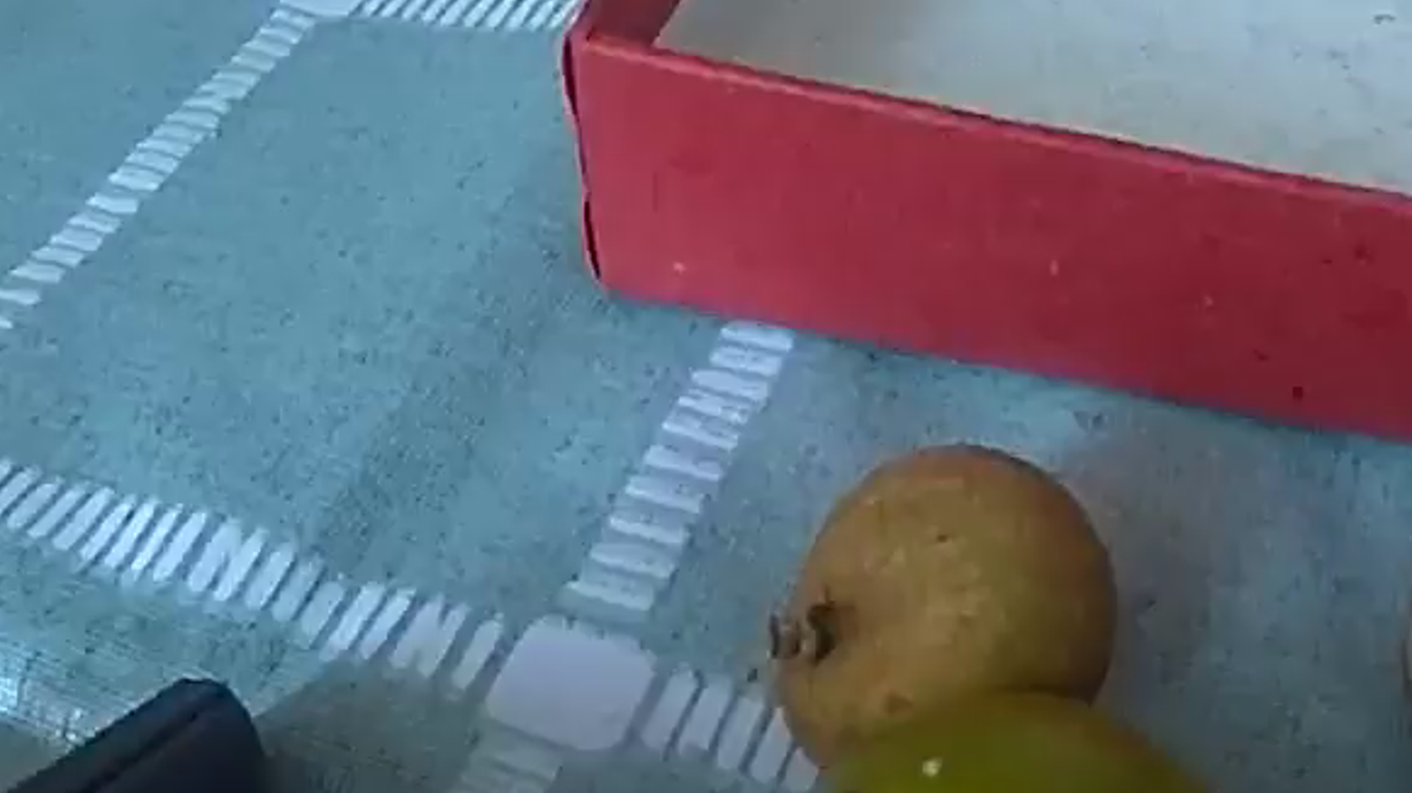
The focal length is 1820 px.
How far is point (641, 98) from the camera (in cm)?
18.7
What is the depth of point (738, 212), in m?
0.19
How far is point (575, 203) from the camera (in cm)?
22.0
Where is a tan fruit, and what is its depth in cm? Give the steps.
Position in the image: (960, 572)
Endpoints: (769, 633), (1102, 550)
Apparent size = √((1102 − 769)² + (633 − 550)²) = 343 px
Actual size ≈ 2.9 cm
Depth = focal length × actual size ÷ apparent size = 1820 × 2.9 ÷ 343 = 15.4 cm
